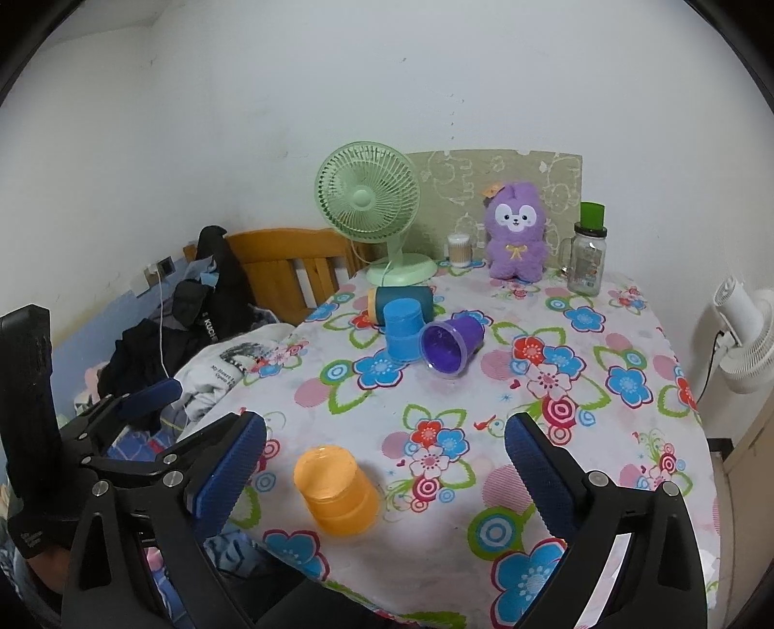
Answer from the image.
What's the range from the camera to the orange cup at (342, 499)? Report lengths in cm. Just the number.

20.2

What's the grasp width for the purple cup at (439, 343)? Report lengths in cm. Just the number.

7.6

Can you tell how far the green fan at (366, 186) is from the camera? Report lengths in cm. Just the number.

51.7

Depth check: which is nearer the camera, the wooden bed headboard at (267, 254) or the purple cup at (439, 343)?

purple cup

